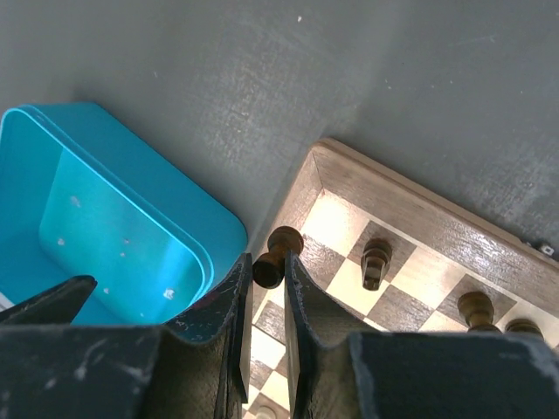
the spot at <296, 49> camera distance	8 inches
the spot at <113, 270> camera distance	13 inches
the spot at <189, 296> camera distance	12 inches
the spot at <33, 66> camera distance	11 inches
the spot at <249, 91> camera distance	9 inches
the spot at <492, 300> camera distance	8 inches
